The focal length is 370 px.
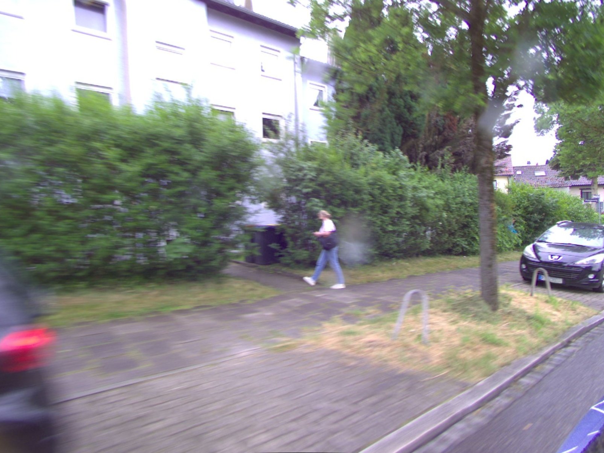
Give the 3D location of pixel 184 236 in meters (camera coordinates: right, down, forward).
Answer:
(-1.96, 0.15, 6.27)

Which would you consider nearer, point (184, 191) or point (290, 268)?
point (184, 191)

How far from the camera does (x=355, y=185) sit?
9.16m

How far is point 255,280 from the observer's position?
25.2 ft

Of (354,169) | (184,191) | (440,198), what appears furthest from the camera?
(440,198)

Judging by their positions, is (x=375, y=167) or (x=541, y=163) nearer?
(x=375, y=167)

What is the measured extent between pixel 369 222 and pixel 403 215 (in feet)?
4.49

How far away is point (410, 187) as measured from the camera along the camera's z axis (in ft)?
36.0

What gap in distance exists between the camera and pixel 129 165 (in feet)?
20.0

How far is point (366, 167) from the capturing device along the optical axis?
985 centimetres

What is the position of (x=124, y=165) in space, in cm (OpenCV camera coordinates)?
(-274, -90, 579)

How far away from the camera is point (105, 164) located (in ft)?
19.9

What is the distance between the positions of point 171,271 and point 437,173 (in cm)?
934

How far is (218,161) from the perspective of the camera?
296 inches

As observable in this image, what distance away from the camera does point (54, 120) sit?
248 inches

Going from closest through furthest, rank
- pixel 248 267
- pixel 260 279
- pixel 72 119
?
pixel 72 119, pixel 260 279, pixel 248 267

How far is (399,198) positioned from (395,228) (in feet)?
2.93

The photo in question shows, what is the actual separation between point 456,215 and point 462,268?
2574 millimetres

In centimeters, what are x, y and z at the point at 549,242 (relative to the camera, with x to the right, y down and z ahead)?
(594, 37, 897)

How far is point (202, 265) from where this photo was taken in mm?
7282

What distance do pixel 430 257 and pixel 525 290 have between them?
4584 mm

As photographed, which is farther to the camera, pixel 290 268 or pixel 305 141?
pixel 305 141

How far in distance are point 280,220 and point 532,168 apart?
2016 inches
